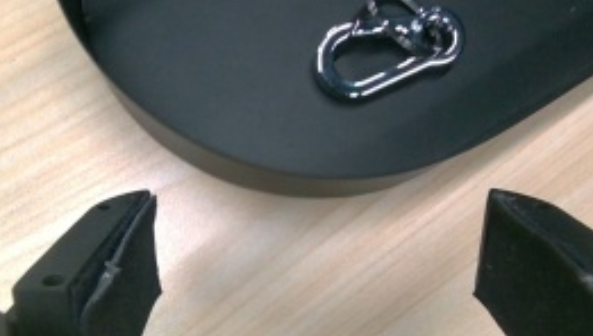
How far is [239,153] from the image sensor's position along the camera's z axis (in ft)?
0.495

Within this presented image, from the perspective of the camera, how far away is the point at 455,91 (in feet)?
0.538

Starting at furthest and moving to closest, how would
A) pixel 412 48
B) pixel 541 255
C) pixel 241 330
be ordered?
pixel 412 48 > pixel 241 330 > pixel 541 255

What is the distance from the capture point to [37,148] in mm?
144

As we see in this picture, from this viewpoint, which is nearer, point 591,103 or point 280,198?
point 280,198

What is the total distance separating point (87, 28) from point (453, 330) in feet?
0.477

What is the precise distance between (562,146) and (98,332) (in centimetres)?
15.5

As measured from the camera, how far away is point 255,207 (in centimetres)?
14.9

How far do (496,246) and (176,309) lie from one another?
89 mm

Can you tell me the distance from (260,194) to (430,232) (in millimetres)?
54

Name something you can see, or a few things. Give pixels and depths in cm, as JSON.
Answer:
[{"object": "silver clasp", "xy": [389, 46], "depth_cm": 16.5}, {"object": "black oval tray", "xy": [164, 30], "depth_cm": 15.6}]

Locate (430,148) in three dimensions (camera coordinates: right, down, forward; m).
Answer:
(0.042, -0.006, 0.159)

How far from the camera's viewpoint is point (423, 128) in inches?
6.29

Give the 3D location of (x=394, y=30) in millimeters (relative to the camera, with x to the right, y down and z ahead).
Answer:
(31, -45, 164)

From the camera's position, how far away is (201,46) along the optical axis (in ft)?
0.514

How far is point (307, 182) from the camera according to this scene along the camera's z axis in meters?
0.131

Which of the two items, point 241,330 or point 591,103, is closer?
point 241,330

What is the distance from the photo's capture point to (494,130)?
0.158m
